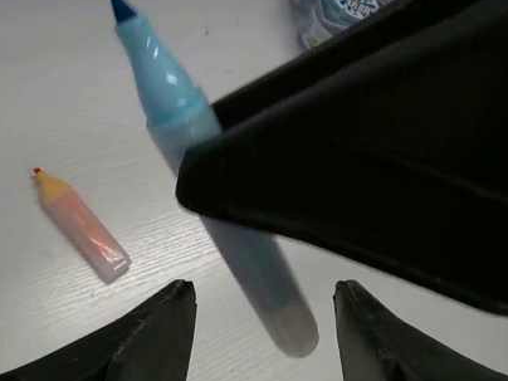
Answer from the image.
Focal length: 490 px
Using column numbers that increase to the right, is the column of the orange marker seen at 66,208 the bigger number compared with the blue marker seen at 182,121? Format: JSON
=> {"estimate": "no"}
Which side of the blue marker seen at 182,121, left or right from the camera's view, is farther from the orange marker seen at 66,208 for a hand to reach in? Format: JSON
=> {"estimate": "right"}
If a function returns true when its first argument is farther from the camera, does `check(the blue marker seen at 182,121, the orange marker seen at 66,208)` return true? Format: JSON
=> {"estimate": "no"}
